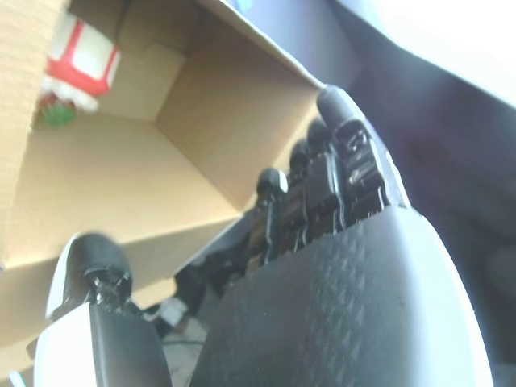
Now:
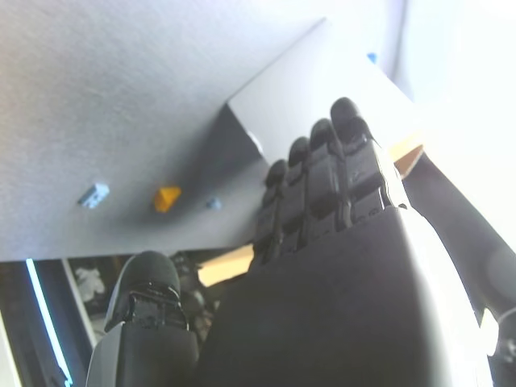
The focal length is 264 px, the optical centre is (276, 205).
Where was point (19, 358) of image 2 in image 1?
out of view
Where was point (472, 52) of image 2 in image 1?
out of view
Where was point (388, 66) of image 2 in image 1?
out of view
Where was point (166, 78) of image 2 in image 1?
out of view
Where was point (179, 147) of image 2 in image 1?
out of view
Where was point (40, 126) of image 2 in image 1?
out of view
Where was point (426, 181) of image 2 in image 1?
[410, 88]
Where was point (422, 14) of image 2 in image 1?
out of view
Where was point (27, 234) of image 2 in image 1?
out of view
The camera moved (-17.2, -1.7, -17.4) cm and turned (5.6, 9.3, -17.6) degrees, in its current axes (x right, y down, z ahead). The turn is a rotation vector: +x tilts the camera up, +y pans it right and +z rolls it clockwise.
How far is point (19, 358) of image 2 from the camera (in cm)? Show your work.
Same point in image 1: out of view, so can't triangulate
Estimated depth ≈ 45.2 cm
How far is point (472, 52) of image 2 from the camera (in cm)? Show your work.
Same point in image 1: out of view, so can't triangulate
Estimated depth ≈ 31.6 cm
